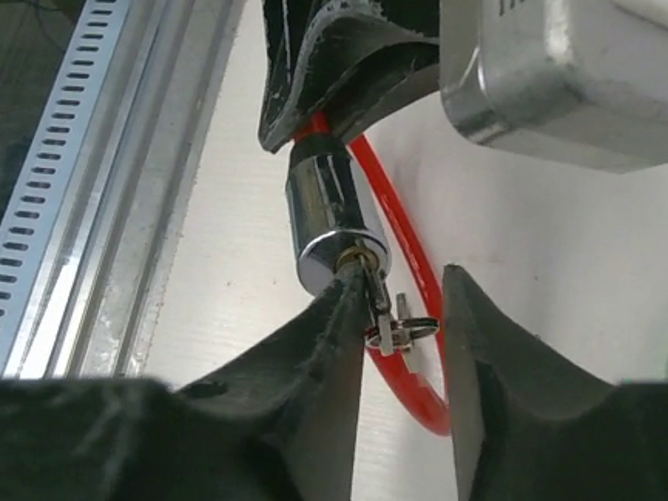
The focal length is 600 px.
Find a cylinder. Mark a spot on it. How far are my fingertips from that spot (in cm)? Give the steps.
Where the fingertips would meet: pixel (405, 280), depth: about 14.9 cm
Cylinder: pixel (327, 193), depth: about 17.0 cm
Ahead = object depth - fingertip depth = 17.0 - 14.9 = 2.1 cm
Right of the fingertips: about -2.2 cm
Down from the fingertips: about -2.2 cm
Total distance = sqrt(ahead^2 + right^2 + down^2) = sqrt(2.1^2 + (-2.2)^2 + (-2.2)^2) = 3.8 cm
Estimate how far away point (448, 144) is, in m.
0.40
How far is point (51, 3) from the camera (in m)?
0.47
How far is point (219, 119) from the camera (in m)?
0.41
